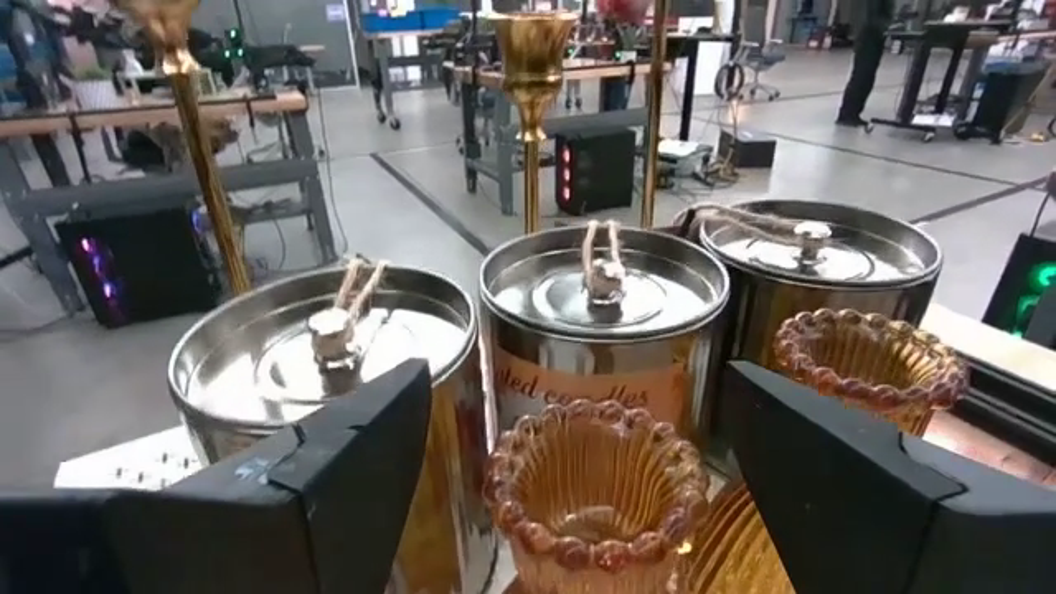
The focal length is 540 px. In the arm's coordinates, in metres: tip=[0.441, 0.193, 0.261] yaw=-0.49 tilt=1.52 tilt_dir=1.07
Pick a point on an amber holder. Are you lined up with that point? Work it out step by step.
Amber holder: at (596, 487)
Going straight down, the gripper lands at: (580, 401)
Gap right in the picture ≈ 0.003 m
Gap up in the picture ≈ -0.011 m
Picture right, in the arm's axes = (cos(yaw), sin(yaw)) = (cos(-0.49), sin(-0.49)) = (0.882, -0.471)
Picture up, in the arm's axes = (-sin(yaw), cos(yaw)) = (0.471, 0.882)
Move = gap right × picture right + gap up × picture up = 0.003 × (0.882, -0.471) + (-0.011) × (0.471, 0.882) = (-0.003, -0.011) m
Goal = tip + move = (0.441, 0.193) + (-0.003, -0.011) = (0.438, 0.182) m
Distance to move = √((-0.003)² + (-0.011)²) = 0.011 m
Lined up (within 0.02 m)? 0.011 < 0.02, so yes
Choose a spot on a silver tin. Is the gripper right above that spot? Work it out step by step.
Silver tin: at (248, 385)
Going straight down, the gripper lands at: (580, 401)
Gap right in the picture ≈ -0.077 m
Gap up in the picture ≈ 0.015 m
Picture right, in the arm's axes = (cos(yaw), sin(yaw)) = (cos(-0.49), sin(-0.49)) = (0.882, -0.471)
Picture up, in the arm's axes = (-sin(yaw), cos(yaw)) = (0.471, 0.882)
Move = gap right × picture right + gap up × picture up = -0.077 × (0.882, -0.471) + 0.015 × (0.471, 0.882) = (-0.061, 0.049) m
Goal = tip + move = (0.441, 0.193) + (-0.061, 0.049) = (0.380, 0.242) m
Distance to move = √((-0.061)² + 0.049²) = 0.078 m
Lined up (within 0.02 m)? 0.078 ≥ 0.02, so no
